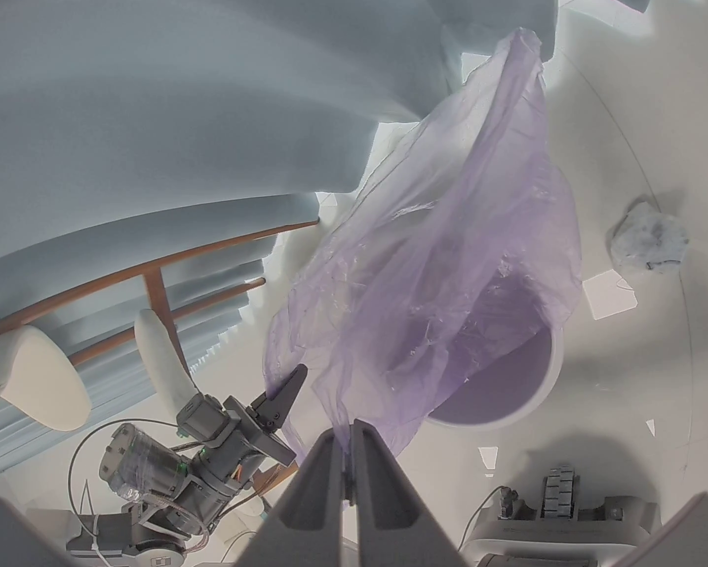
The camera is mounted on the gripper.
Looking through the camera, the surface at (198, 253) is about 38.4 cm away.
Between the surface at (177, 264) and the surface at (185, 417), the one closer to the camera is the surface at (185, 417).
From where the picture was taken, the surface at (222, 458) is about 19.0 cm away.
